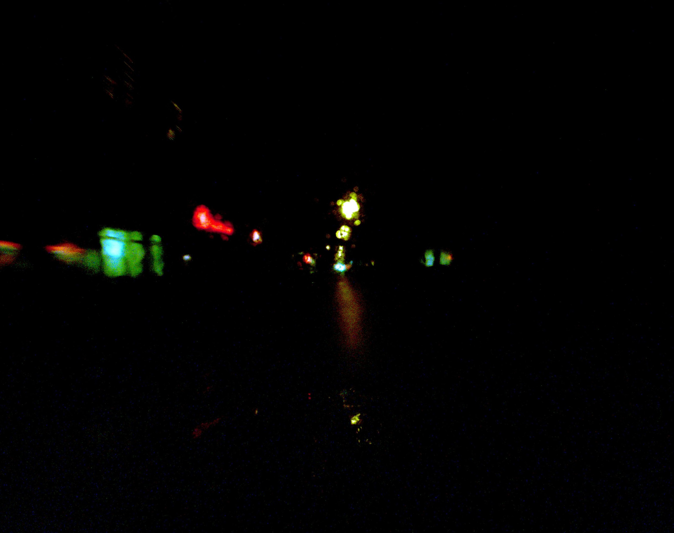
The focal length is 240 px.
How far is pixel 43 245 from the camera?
226 inches

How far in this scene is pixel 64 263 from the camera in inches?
314

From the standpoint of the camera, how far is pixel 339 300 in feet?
35.7

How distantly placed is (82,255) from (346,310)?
992 cm

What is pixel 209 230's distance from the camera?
1312 cm

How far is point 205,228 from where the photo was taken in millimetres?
12668

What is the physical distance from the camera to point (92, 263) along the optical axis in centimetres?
885

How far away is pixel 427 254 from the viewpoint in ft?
81.8

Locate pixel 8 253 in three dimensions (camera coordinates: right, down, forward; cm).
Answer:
(-946, -44, 678)

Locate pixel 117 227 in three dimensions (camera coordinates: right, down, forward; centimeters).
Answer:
(-886, -166, 950)

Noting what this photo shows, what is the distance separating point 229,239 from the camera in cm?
1540

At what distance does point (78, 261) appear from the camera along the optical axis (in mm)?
8354

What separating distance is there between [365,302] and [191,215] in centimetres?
939

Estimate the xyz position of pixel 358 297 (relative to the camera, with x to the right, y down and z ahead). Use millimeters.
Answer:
(978, 1391, 11554)
